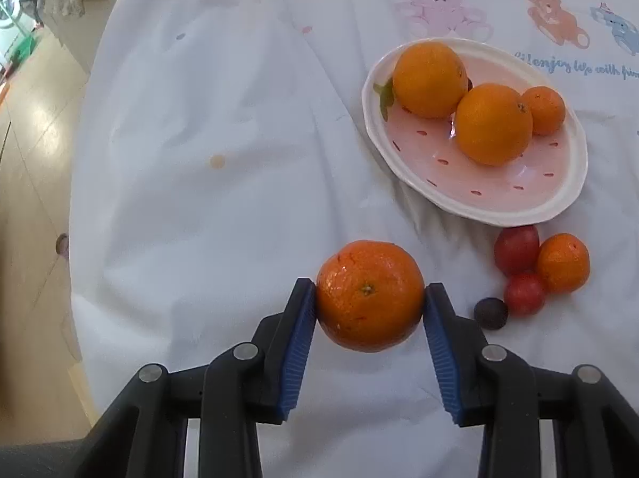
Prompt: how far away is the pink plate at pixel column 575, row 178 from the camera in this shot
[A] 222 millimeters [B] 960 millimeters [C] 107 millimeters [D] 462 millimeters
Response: A

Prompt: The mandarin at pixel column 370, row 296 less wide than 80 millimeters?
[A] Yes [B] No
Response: A

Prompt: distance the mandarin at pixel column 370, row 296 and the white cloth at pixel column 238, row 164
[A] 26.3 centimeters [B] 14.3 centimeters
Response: B

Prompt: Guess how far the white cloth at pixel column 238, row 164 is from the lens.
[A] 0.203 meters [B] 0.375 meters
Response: A

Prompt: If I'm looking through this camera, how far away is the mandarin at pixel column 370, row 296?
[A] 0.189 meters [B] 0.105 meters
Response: B

